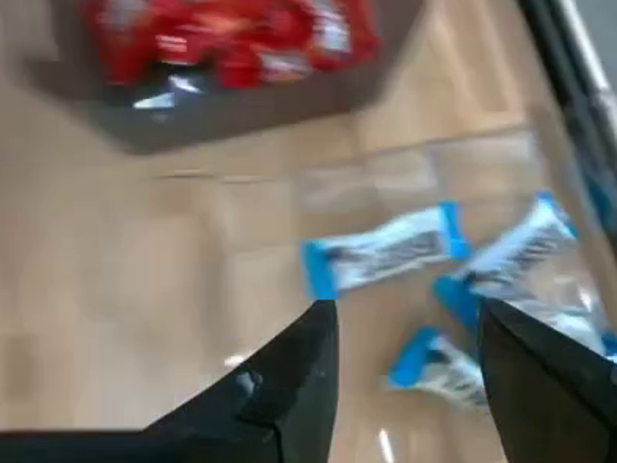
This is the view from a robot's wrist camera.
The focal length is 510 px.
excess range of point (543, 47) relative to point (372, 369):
1.9 in
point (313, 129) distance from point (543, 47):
6.6 in
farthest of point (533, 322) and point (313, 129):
point (313, 129)
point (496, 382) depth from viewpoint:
3.7 in
